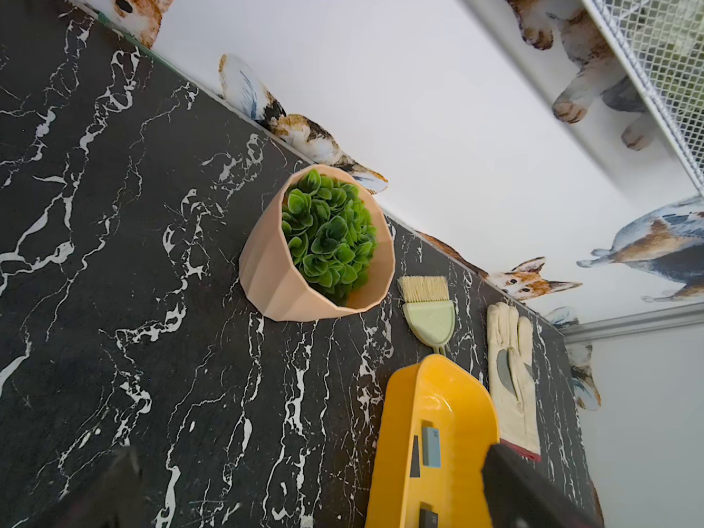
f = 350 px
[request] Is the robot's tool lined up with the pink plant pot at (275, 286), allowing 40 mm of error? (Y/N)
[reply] N
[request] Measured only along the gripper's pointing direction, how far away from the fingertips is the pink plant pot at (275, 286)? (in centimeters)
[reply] 21.2
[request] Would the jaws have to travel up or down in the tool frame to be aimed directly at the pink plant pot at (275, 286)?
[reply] down
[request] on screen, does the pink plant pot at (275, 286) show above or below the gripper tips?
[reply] above
